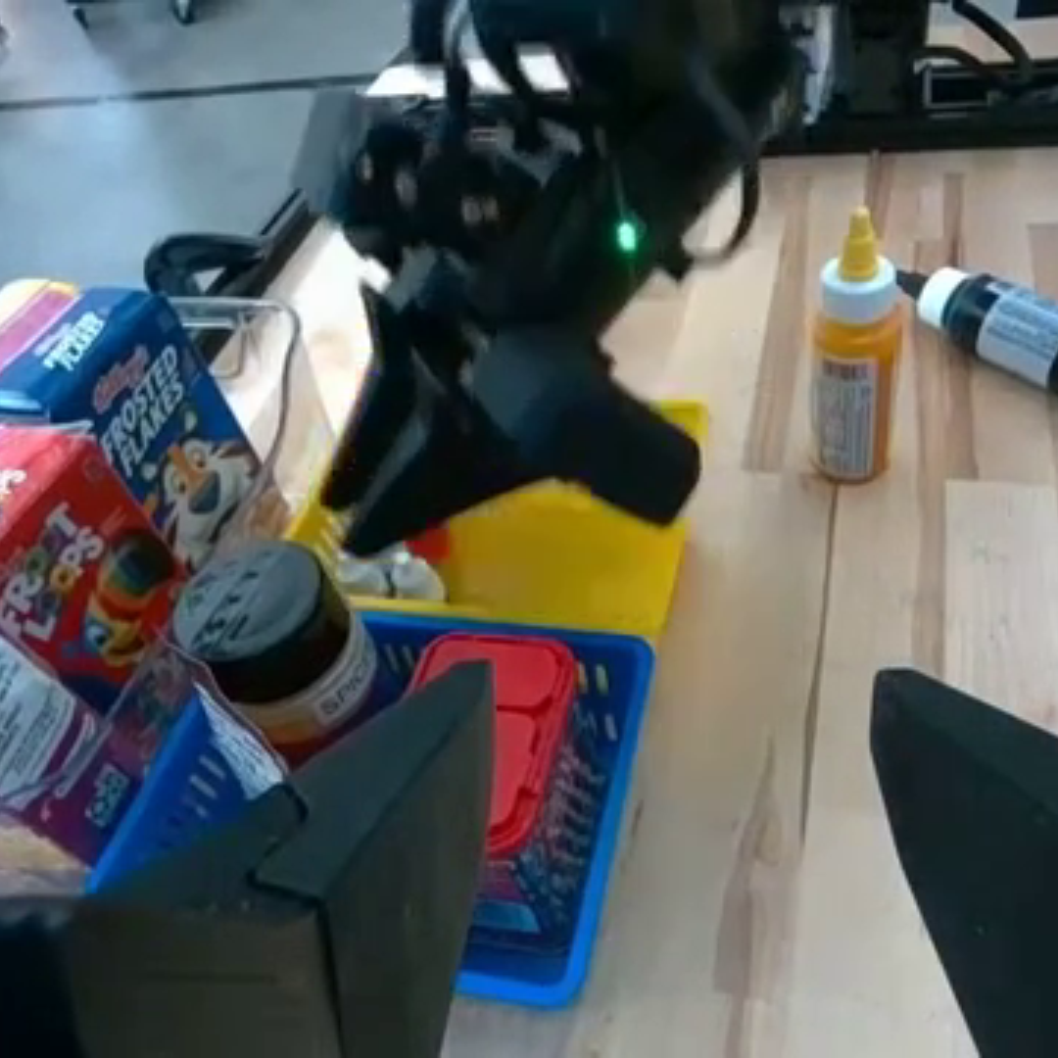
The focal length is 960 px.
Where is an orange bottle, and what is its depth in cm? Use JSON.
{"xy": [862, 298], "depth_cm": 34.2}
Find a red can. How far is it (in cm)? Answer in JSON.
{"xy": [548, 765], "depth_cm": 25.4}
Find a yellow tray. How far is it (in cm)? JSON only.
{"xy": [562, 562], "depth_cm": 40.3}
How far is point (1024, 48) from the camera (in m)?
0.607
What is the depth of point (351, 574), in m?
0.359
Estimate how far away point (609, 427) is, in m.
0.236
